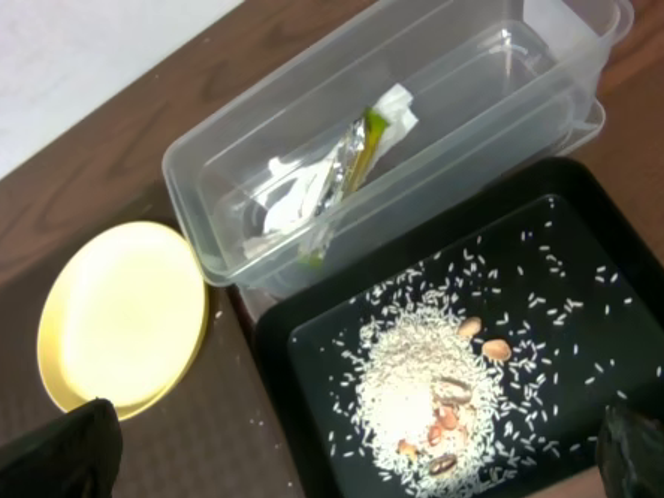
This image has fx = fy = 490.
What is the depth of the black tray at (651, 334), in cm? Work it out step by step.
Physical size ≈ 27.9 cm
Opposite edges: (287, 438), (663, 271)
Size in the image = sqrt((663 - 287)^2 + (438 - 271)^2) = 411 px
Distance from the camera = focal length * physical size / size in the image = 490 * 27.9 / 411 = 33.3 cm
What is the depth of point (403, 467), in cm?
34.1
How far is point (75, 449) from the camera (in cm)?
8.1
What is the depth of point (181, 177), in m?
0.37
